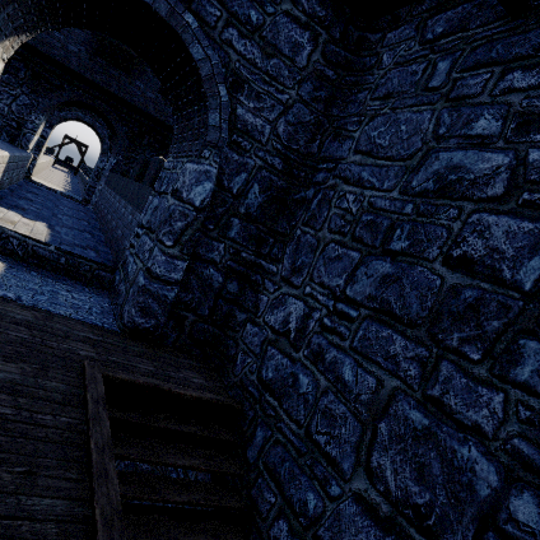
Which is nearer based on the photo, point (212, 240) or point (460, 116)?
point (460, 116)

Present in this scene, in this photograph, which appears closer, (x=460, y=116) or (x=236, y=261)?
(x=460, y=116)

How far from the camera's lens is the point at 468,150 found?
13.3 feet

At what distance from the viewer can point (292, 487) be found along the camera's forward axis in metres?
4.24

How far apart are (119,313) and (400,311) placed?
427cm

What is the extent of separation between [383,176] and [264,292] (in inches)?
93.8

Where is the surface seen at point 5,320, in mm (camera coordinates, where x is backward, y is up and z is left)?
(-4544, -582, 3046)

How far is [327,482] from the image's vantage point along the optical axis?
3.90 meters

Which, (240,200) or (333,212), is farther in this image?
(240,200)

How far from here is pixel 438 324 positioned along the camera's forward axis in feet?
11.8

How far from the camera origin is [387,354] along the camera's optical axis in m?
3.90

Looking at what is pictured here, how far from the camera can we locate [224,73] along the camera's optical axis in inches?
225

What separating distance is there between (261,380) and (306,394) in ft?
3.08

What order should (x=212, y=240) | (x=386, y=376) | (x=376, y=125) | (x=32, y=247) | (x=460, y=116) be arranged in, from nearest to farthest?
1. (x=386, y=376)
2. (x=460, y=116)
3. (x=376, y=125)
4. (x=212, y=240)
5. (x=32, y=247)

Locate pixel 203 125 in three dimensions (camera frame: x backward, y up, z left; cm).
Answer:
(-585, 207, 97)

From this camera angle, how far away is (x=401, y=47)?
221 inches

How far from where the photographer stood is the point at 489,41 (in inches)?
172

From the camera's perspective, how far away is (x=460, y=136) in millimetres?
4192

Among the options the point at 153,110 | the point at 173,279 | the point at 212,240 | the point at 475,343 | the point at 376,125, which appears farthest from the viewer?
the point at 153,110

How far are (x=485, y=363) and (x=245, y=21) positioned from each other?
206 inches

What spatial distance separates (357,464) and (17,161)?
11.5 m

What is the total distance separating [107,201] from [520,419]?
502 inches

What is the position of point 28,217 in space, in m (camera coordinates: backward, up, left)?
(-8.61, 1.14, 5.24)
